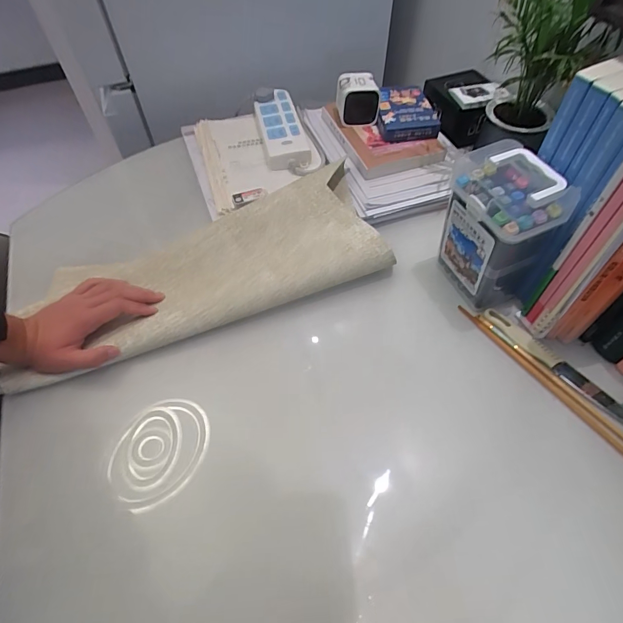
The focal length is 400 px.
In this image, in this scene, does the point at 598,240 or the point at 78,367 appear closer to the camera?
the point at 598,240

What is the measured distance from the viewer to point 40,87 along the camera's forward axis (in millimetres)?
2173

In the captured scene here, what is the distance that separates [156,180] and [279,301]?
420mm

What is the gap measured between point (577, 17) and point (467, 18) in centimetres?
66.1

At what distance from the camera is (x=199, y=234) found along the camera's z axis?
0.58m

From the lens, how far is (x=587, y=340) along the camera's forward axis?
50.8cm

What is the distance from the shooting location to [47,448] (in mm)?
473

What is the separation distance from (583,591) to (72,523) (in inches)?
21.11

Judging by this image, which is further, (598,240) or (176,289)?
(176,289)

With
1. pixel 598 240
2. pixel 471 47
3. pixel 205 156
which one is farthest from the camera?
pixel 471 47

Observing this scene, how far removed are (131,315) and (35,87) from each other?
2421 mm

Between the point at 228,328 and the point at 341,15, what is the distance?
54.2 cm

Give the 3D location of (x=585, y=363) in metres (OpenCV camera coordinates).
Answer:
(0.338, 0.064, 0.498)

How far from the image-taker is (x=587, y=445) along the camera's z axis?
0.45 m

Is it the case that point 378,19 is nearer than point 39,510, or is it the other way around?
point 39,510

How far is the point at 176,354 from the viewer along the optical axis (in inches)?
20.75

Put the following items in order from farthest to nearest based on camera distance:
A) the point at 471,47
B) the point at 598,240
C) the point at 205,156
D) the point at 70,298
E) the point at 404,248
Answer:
the point at 471,47
the point at 205,156
the point at 404,248
the point at 70,298
the point at 598,240

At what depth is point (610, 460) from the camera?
17.16 inches

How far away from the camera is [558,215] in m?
0.43

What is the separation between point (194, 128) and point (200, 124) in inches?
0.72

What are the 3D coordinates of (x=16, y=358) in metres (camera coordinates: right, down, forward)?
(-0.345, 0.055, 0.472)

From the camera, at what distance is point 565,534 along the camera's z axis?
42.5cm

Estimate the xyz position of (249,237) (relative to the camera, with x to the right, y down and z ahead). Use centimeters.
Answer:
(-9.0, -10.7, 58.4)
